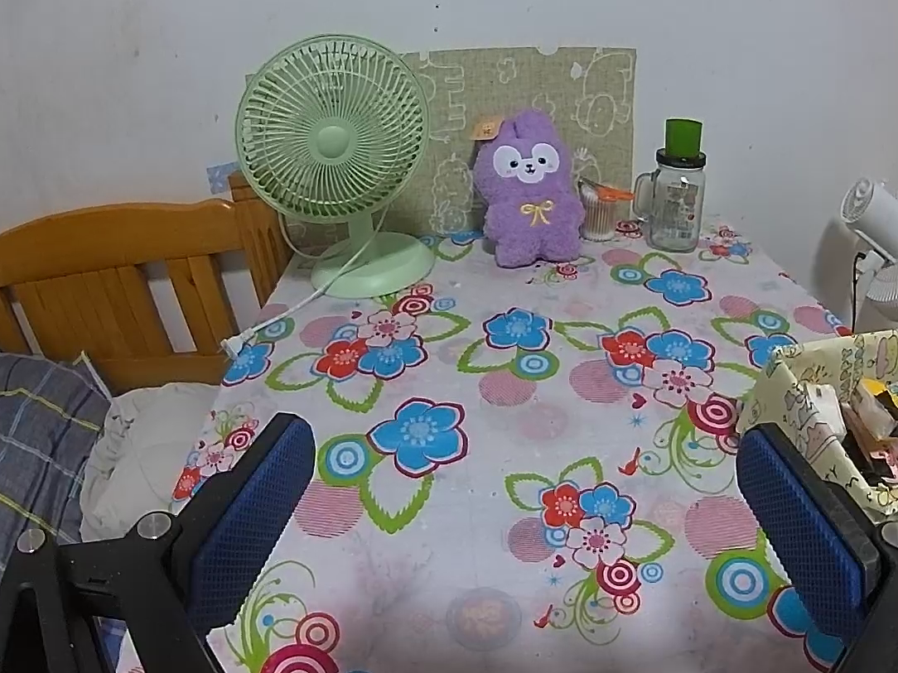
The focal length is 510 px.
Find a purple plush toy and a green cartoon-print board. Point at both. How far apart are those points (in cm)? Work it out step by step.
Purple plush toy: at (530, 192), depth ≈ 67.5 cm
Green cartoon-print board: at (601, 88), depth ≈ 74.5 cm
Difference across the image ≈ 20.8 cm
Depth difference = 74.5 − 67.5 = 7.0 cm
Total distance = √(difference across the image² + depth difference²) = √(20.8² + 7.0²) = 21.9 cm
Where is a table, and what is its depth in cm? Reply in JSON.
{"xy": [518, 647], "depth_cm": 24.5}
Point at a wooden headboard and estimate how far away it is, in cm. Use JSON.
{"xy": [103, 266], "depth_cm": 67.8}
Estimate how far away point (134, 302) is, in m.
0.722
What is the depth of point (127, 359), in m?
0.760
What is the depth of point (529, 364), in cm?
50.0
